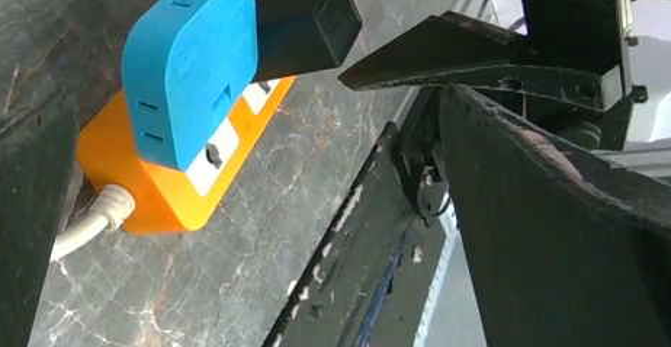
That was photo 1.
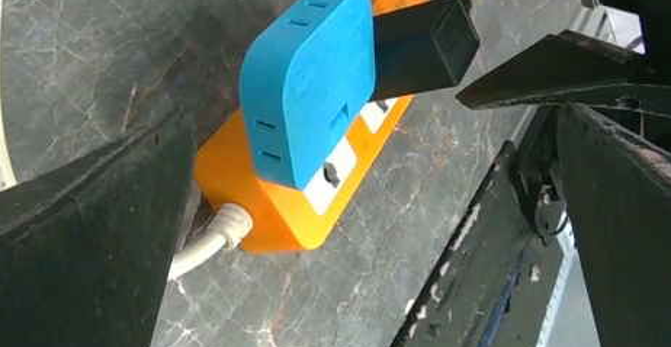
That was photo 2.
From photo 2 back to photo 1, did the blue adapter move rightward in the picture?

no

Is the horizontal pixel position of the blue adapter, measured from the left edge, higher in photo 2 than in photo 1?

yes

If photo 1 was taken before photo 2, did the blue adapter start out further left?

yes

